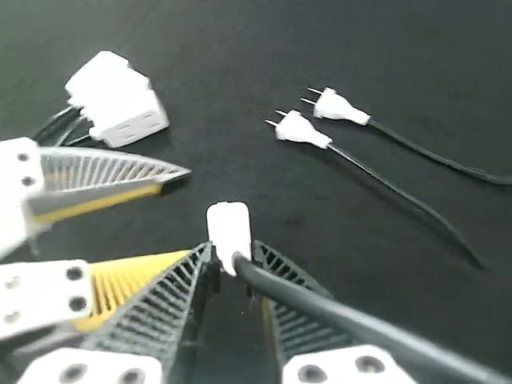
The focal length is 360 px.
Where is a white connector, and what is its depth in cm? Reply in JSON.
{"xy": [229, 224], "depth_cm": 12.6}
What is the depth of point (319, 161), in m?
0.263
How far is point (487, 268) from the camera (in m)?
0.223
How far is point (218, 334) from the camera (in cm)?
21.9
